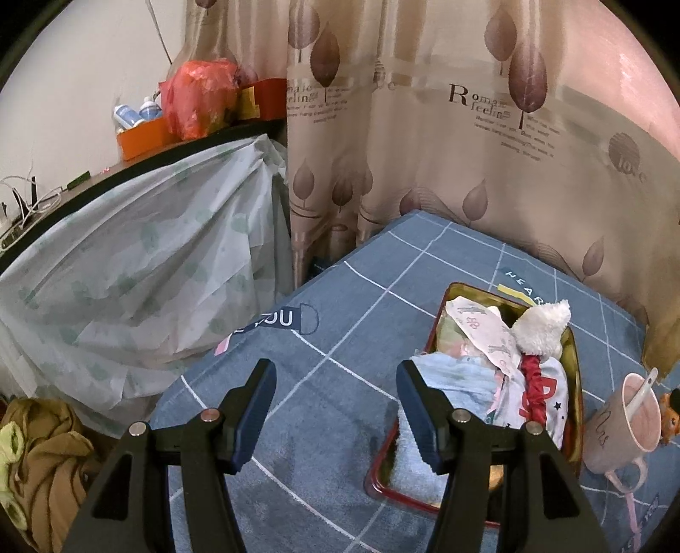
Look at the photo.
distance camera the spot at (458, 306)
Reply in plain English.
Its depth is about 23.9 cm.
How far away from the viewer does the spot at (238, 253) sit? Reply in plain English.
Roughly 61.6 cm.
Tell me if the spot at (408, 198) is beyond 80 cm from the camera. Write 1 for yes and 0 for no.
0
ok so the spot at (180, 204) and the spot at (347, 473), which one is further away from the camera in this shot
Reply in plain English.
The spot at (180, 204) is the farther one.
Which lies at a shorter distance from the camera: the spot at (192, 233) or the spot at (471, 164)? Reply in plain English.
Going with the spot at (471, 164).
